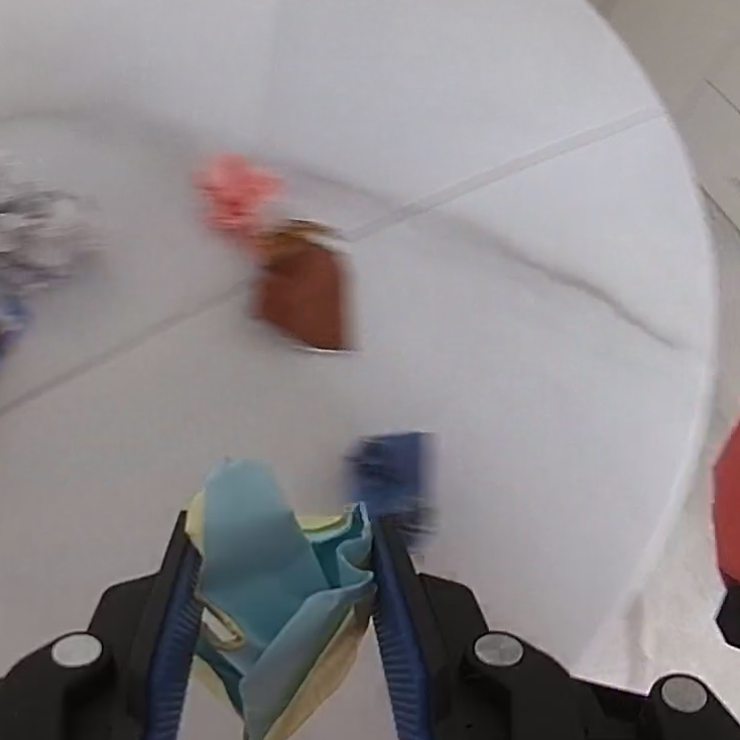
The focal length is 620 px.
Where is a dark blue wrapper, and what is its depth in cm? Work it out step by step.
Pixel: (390, 474)
Edge pixels: (350, 489), (428, 490)
Apparent size = sqrt((428 - 350)^2 + (490 - 489)^2) = 78 px
Real size: about 3.3 cm
Depth = focal length * real size / apparent size = 620 * 3.3 / 78 = 26.2 cm
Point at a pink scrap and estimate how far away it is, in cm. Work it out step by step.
Pixel: (235, 193)
Edge pixels: (217, 230), (250, 162)
Apparent size = sqrt((250 - 217)^2 + (230 - 162)^2) = 76 px
Real size: about 3.9 cm
Depth = focal length * real size / apparent size = 620 * 3.9 / 76 = 31.8 cm
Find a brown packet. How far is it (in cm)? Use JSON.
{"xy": [305, 293], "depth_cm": 28.5}
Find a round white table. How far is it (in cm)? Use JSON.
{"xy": [548, 67], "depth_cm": 44.4}
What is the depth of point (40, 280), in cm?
27.2
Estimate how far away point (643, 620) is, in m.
1.018
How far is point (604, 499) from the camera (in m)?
0.280
